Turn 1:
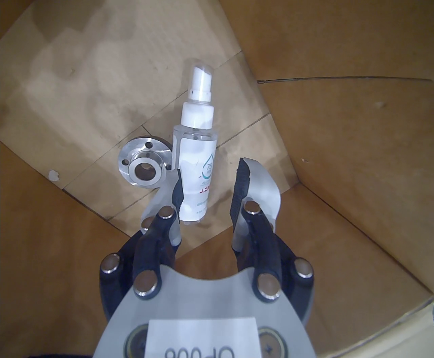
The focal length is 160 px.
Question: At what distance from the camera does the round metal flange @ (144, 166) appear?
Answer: 15.4cm

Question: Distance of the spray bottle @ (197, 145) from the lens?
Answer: 13.1cm

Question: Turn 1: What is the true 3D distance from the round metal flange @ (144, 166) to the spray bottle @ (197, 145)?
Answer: 5.9cm

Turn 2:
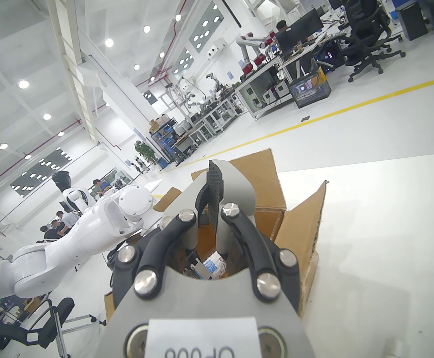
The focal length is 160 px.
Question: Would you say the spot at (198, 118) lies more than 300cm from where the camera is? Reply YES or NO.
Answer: YES

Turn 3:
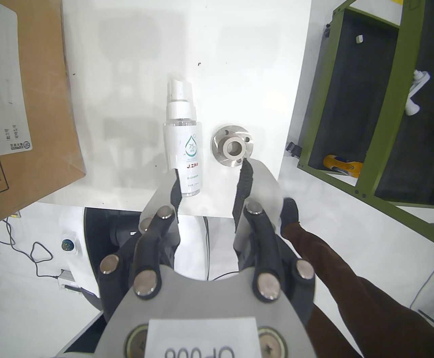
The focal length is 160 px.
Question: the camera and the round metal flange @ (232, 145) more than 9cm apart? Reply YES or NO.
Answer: YES

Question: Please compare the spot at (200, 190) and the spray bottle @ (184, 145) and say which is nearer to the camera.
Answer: the spray bottle @ (184, 145)

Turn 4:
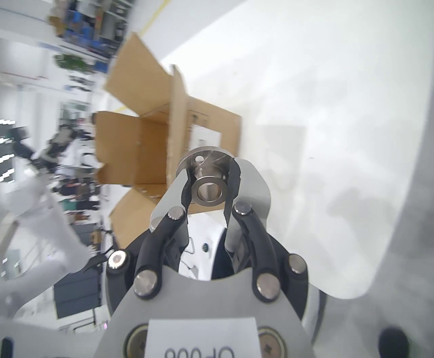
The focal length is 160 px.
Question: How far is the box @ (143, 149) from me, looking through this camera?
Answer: 55.0cm

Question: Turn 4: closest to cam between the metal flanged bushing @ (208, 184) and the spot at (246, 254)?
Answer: the spot at (246, 254)

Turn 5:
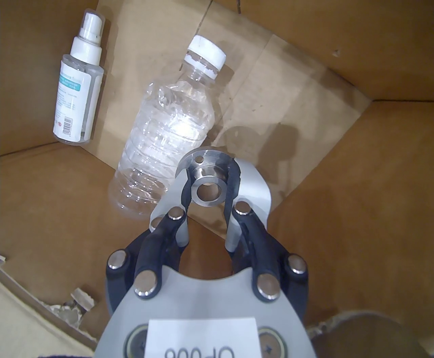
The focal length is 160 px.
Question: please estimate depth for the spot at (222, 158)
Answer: 12.4cm

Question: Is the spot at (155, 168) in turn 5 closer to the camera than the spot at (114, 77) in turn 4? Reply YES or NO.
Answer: YES

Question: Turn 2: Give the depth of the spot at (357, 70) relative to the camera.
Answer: 213.9cm

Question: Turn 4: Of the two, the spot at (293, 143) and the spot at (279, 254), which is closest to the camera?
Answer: the spot at (279, 254)

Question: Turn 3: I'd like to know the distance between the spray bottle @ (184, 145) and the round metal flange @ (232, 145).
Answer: 6.4cm

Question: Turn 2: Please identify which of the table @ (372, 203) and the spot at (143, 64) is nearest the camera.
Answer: the table @ (372, 203)

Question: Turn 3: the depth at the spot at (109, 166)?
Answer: 23.6cm

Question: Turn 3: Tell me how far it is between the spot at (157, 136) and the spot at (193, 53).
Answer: 11.2cm

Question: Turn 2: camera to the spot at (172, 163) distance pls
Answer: 670.9cm

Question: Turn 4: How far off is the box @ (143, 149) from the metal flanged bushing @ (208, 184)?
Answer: 48.7cm

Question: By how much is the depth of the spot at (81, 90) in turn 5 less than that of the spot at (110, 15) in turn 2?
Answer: 436.0cm

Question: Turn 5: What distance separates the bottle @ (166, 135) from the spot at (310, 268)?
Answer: 15.1cm

